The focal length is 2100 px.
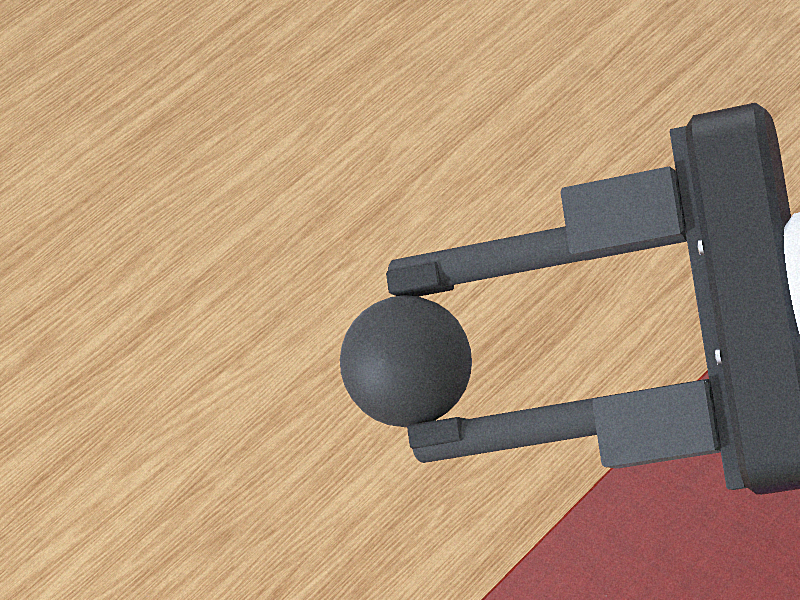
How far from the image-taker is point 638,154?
2145 millimetres

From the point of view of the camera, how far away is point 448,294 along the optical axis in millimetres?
2024

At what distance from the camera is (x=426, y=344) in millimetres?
661

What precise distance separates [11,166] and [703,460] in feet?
4.30

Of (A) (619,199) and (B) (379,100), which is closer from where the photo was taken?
(A) (619,199)

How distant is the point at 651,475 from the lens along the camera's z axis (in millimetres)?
993

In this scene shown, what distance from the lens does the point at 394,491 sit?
1866mm

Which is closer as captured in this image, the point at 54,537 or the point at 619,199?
the point at 619,199

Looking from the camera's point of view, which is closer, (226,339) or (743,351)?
(743,351)

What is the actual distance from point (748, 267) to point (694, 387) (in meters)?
0.04

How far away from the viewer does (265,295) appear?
203.2 centimetres

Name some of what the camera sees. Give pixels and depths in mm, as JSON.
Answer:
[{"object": "ball", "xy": [405, 361], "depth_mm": 659}]

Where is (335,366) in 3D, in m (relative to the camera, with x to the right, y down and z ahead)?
(-0.060, 0.062, 1.968)

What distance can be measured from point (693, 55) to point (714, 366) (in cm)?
164.0

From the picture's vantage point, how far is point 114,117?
7.262 feet

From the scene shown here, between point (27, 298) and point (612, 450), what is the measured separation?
1460mm

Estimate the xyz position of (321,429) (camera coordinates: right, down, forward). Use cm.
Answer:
(-7.2, 11.8, 191.7)

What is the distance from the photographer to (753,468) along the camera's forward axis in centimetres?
62.6
